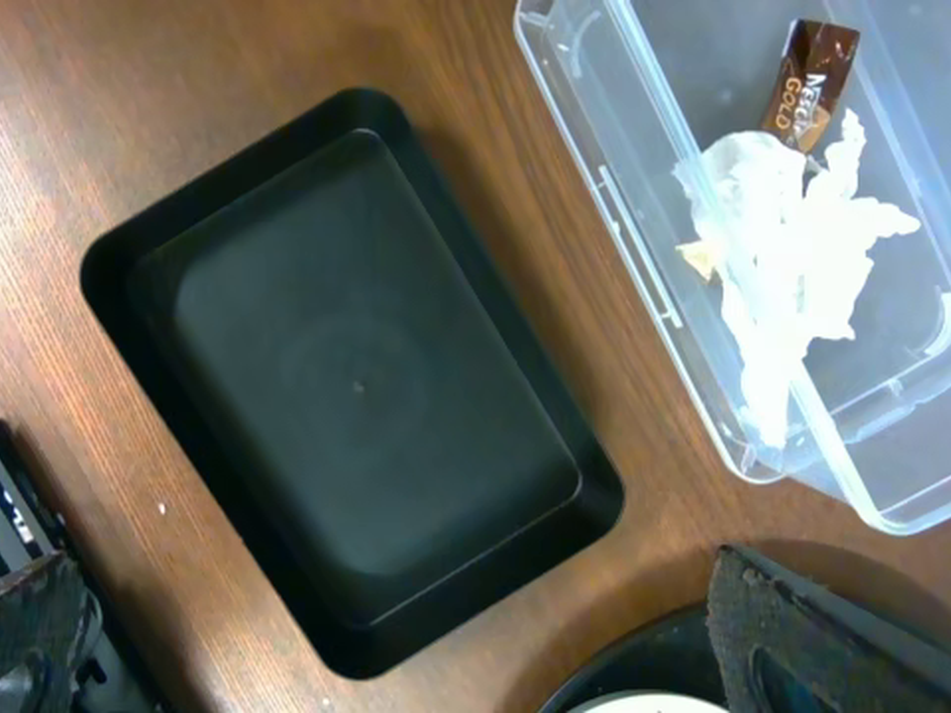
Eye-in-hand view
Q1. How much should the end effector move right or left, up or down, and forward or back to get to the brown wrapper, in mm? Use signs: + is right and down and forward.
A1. +234, -71, +324

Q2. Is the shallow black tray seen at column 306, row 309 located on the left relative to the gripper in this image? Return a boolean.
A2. true

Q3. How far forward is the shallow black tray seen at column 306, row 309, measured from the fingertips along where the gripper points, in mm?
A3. 267

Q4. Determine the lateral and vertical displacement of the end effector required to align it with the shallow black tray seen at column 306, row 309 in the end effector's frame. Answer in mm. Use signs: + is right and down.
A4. -54, +63

